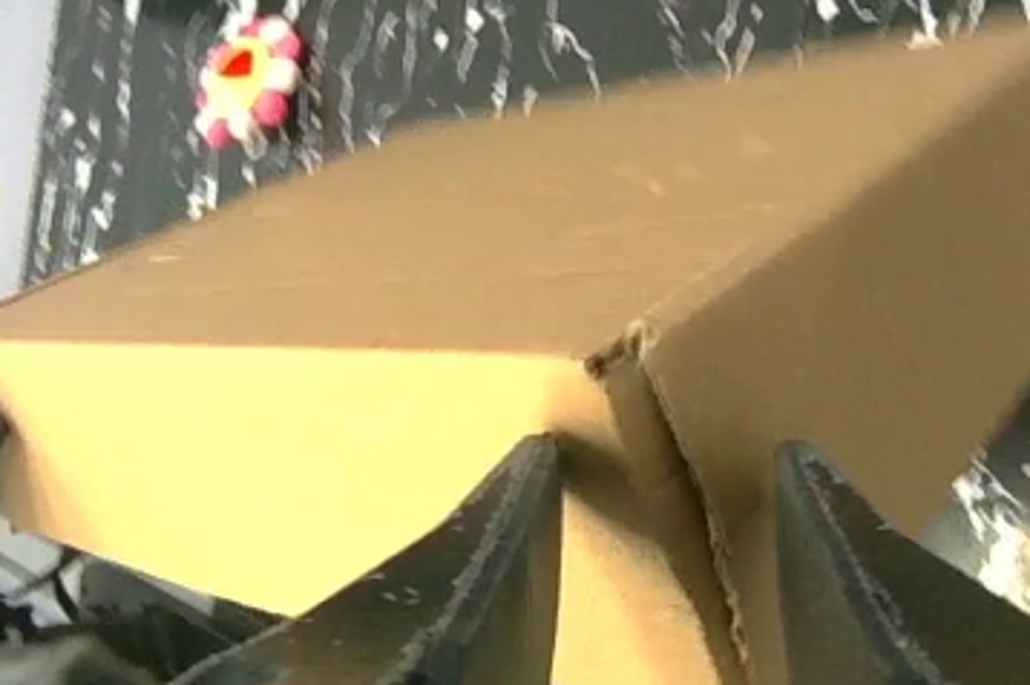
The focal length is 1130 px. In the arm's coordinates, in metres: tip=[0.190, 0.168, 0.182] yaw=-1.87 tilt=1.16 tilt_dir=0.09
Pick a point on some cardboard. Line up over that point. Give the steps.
Cardboard: at (677, 274)
Spot straight below the gripper: (665, 461)
Offset right in the image ≈ 0.001 m
Offset up in the image ≈ 0.025 m
Image right, in the arm's axes = (cos(yaw), sin(yaw)) = (cos(-1.87), sin(-1.87)) = (-0.295, -0.956)
Image up, in the arm's axes = (-sin(yaw), cos(yaw)) = (0.956, -0.295)
Move = offset right × image right + offset up × image up = 0.001 × (-0.295, -0.956) + 0.025 × (0.956, -0.295) = (0.024, -0.008) m
New position = tip + move = (0.190, 0.168) + (0.024, -0.008) = (0.214, 0.160) m
Distance to move = √(0.024² + (-0.008)²) = 0.025 m
Lined up to begin with (within 0.02 m)? 0.025 ≥ 0.02, so no
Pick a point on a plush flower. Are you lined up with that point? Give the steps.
Plush flower: at (248, 79)
Spot straight below the gripper: (665, 461)
Offset right in the image ≈ -0.382 m
Offset up in the image ≈ 0.183 m
Image right, in the arm's axes = (cos(yaw), sin(yaw)) = (cos(-1.87), sin(-1.87)) = (-0.295, -0.956)
Image up, in the arm's axes = (-sin(yaw), cos(yaw)) = (0.956, -0.295)
Move = offset right × image right + offset up × image up = -0.382 × (-0.295, -0.956) + 0.183 × (0.956, -0.295) = (0.288, 0.311) m
New position = tip + move = (0.190, 0.168) + (0.288, 0.311) = (0.478, 0.479) m
Distance to move = √(0.288² + 0.311²) = 0.424 m
Lined up (within 0.02 m)? 0.424 ≥ 0.02, so no
